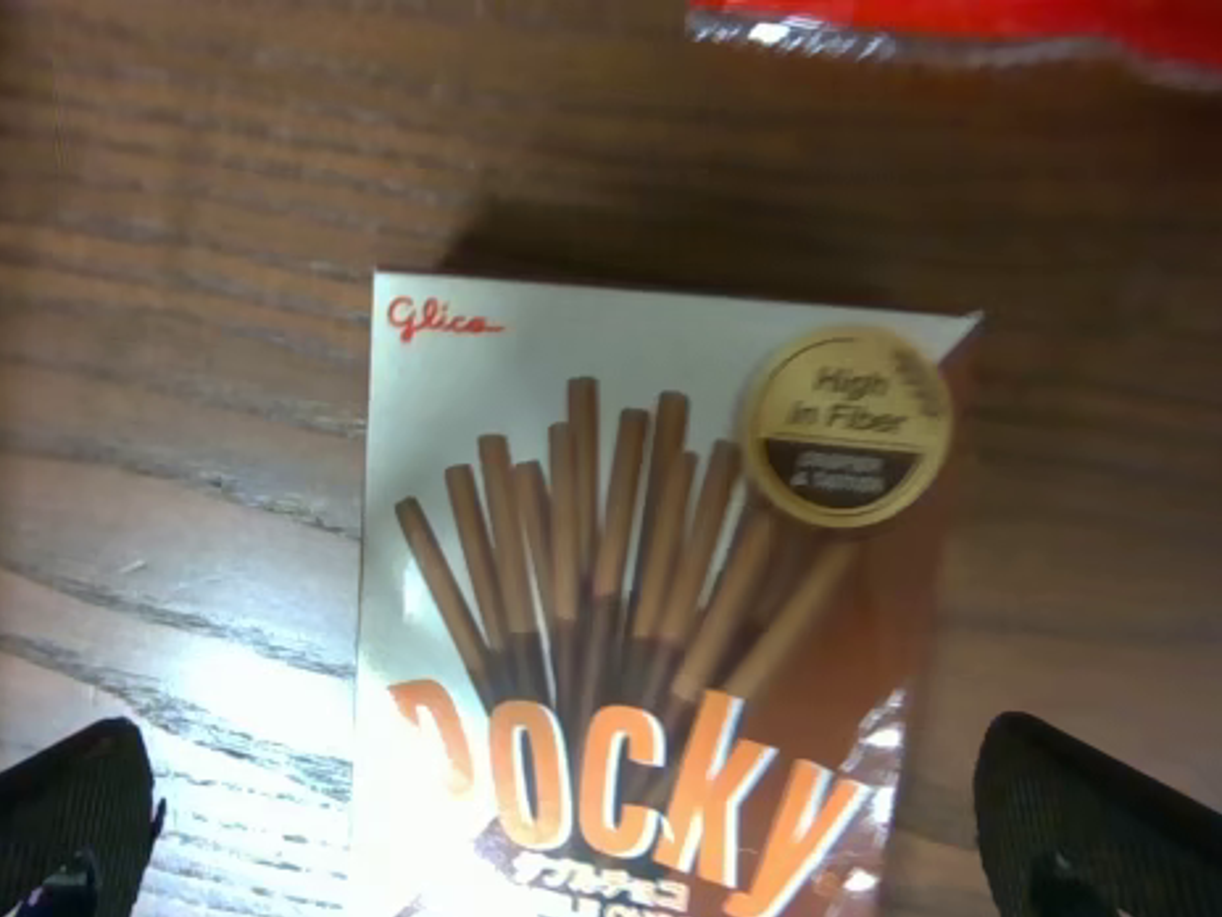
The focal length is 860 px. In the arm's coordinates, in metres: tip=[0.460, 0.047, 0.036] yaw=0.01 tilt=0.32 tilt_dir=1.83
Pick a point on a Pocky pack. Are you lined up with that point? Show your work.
Pocky pack: pixel (636, 689)
Where the gripper would land: (563, 704)
Gap right in the image: about 0.010 m
Gap up in the image: about 0.003 m
Image right, in the arm's axes = (cos(yaw), sin(yaw)) = (cos(0.01), sin(0.01)) = (1.000, 0.010)
Image up, in the arm's axes = (-sin(yaw), cos(yaw)) = (-0.010, 1.000)
Move = gap right * image right + gap up * image up = 0.010 * (1.000, 0.010) + 0.003 * (-0.010, 1.000) = (0.010, 0.003) m
New position = tip + move = (0.460, 0.047) + (0.010, 0.003) = (0.470, 0.050) m
Distance to move = sqrt(0.010^2 + 0.003^2) = 0.010 m
Lined up (within 0.02 m)? 0.010 < 0.02, so yes
